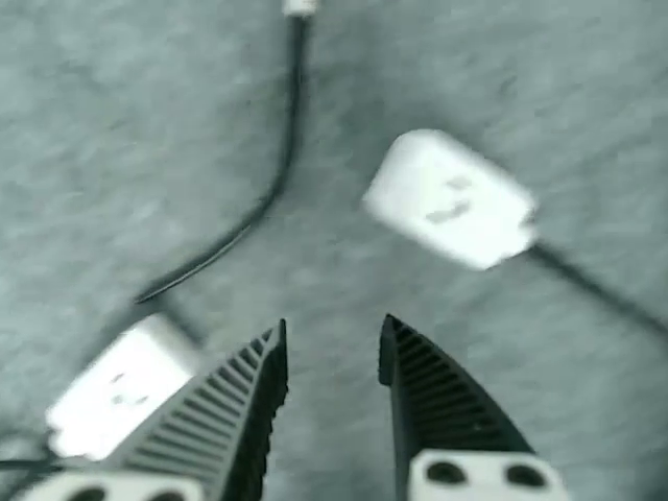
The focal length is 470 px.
How far does the camera sit from the spot at pixel (198, 203) in centimetres? Just the number.
Answer:
17.8
I want to know how far the grey bench at pixel (125, 125) is from the camera. Use centimetres. Just the number.
Answer:
17.4
What's the distance to the spot at pixel (301, 286) from the camera position in centimetres? Just the number.
Answer:
18.3
How far off is the spot at pixel (611, 422) from the grey bench at pixel (125, 125) in centimetres? Just the number.
Answer:
22.2
